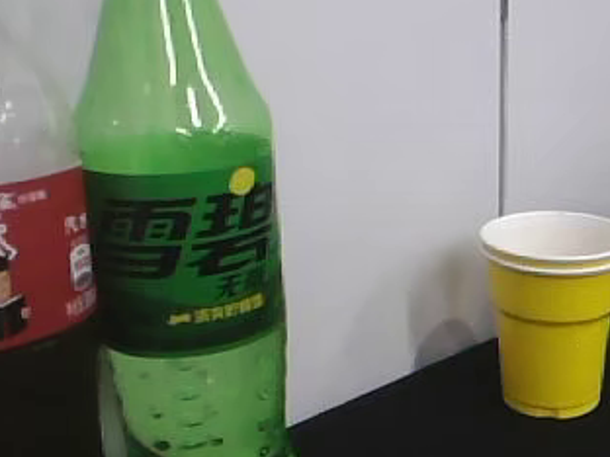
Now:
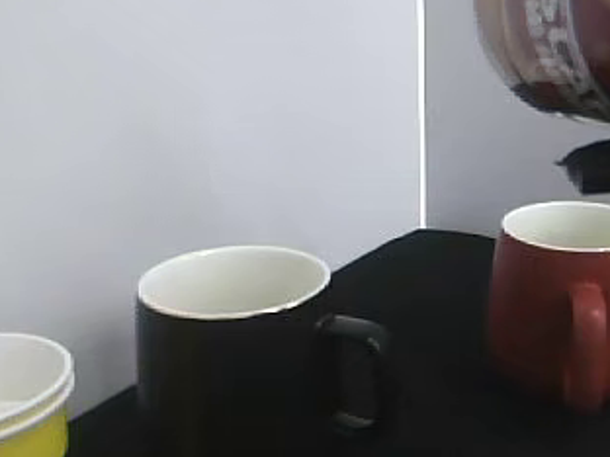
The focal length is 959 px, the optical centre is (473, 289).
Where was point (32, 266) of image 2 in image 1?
[556, 178]
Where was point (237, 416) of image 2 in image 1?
out of view
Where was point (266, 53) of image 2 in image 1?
out of view
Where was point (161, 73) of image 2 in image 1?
out of view
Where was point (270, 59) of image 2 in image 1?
out of view
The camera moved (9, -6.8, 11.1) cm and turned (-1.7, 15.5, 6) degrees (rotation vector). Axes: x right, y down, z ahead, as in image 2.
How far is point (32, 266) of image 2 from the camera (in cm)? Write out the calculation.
In image 1: (556, 178)
Lens distortion: small
Corrected for the turn = (556, 178) rotated by (1.7, -15.5, -6) degrees = (281, 153)
Parallax in x = 281 − 32 = 249 px
Pixels from centre = 281 − 473 = -192 px
Depth = (focal length × move right − pixels from centre × move ahead) ÷ parallax = (959 × 9 − (-192) × 11.1) ÷ 249 = (8631 − (-2131.2)) ÷ 249 = 10762.2 ÷ 249 = 43.2 cm
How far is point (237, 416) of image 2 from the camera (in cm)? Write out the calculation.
In image 1: out of view, so can't triangulate
Depth by eye ≈ 39.5 cm
